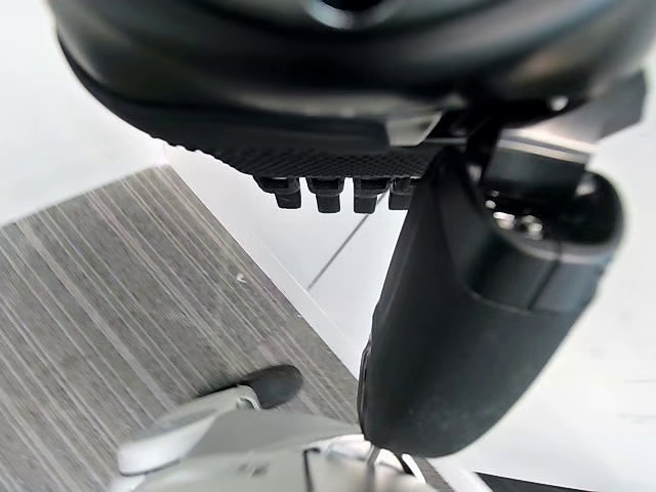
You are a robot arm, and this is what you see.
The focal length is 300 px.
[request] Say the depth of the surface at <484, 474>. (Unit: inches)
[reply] Estimated at 19.9in.
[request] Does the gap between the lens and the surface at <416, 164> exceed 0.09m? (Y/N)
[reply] N
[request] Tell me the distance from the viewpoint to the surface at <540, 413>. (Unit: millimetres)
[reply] Around 343mm.
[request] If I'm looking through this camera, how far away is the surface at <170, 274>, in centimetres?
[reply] Estimated at 58.6cm.
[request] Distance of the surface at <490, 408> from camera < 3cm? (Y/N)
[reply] N
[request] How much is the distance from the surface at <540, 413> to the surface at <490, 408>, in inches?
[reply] That's roughly 14.5in.
